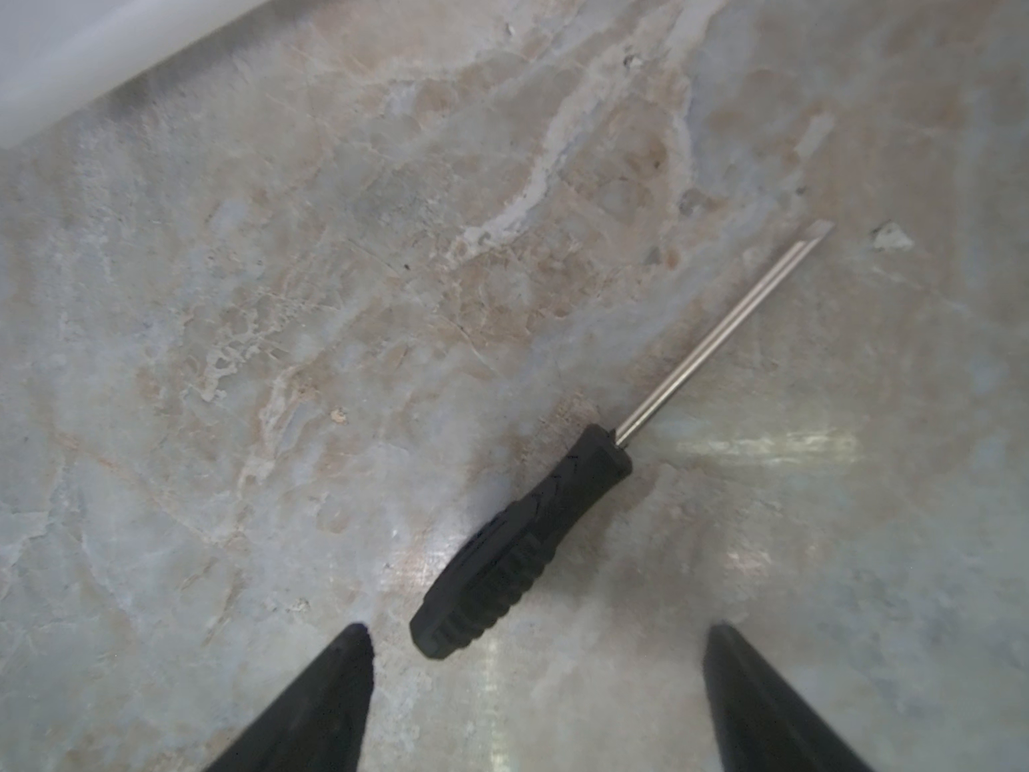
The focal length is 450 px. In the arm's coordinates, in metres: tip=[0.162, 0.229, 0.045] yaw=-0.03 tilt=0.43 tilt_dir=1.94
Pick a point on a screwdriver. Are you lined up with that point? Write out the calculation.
Screwdriver: pixel (521, 542)
Spot straight below the gripper: (580, 576)
Error right in the image ≈ -0.013 m
Error up in the image ≈ 0.014 m
Image right, in the arm's axes = (cos(yaw), sin(yaw)) = (cos(-0.03), sin(-0.03)) = (1.000, -0.030)
Image up, in the arm's axes = (-sin(yaw), cos(yaw)) = (0.030, 1.000)
Move = error right × image right + error up × image up = -0.013 × (1.000, -0.030) + 0.014 × (0.030, 1.000) = (-0.013, 0.014) m
Target = tip + move = (0.162, 0.229) + (-0.013, 0.014) = (0.149, 0.243) m
Length of the move = √((-0.013)² + 0.014²) = 0.019 m
Lined up (within 0.02 m)? 0.019 < 0.02, so yes
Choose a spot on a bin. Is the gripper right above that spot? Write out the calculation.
Bin: pixel (38, 69)
Spot straight below the gripper: (580, 576)
Error right in the image ≈ -0.127 m
Error up in the image ≈ 0.122 m
Image right, in the arm's axes = (cos(yaw), sin(yaw)) = (cos(-0.03), sin(-0.03)) = (1.000, -0.030)
Image up, in the arm's axes = (-sin(yaw), cos(yaw)) = (0.030, 1.000)
Move = error right × image right + error up × image up = -0.127 × (1.000, -0.030) + 0.122 × (0.030, 1.000) = (-0.123, 0.126) m
Target = tip + move = (0.162, 0.229) + (-0.123, 0.126) = (0.039, 0.355) m
Length of the move = √((-0.123)² + 0.126²) = 0.176 m
Lined up (within 0.02 m)? 0.176 ≥ 0.02, so no
